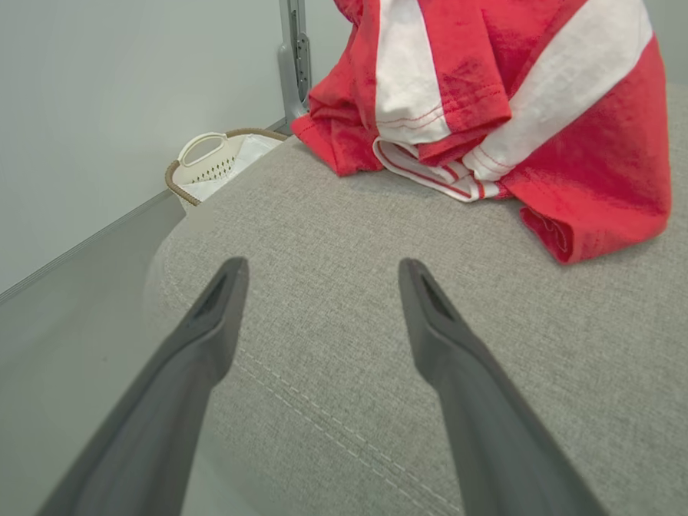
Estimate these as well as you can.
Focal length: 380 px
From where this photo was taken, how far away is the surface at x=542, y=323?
Approximately 18.6 cm.

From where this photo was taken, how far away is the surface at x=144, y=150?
Approximately 62.2 cm.

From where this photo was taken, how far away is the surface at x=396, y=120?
Approximately 21.3 cm.

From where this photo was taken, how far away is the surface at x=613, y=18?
Approximately 17.5 cm.

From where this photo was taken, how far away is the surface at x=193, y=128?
Approximately 69.2 cm.

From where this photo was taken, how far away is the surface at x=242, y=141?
Approximately 70.8 cm.

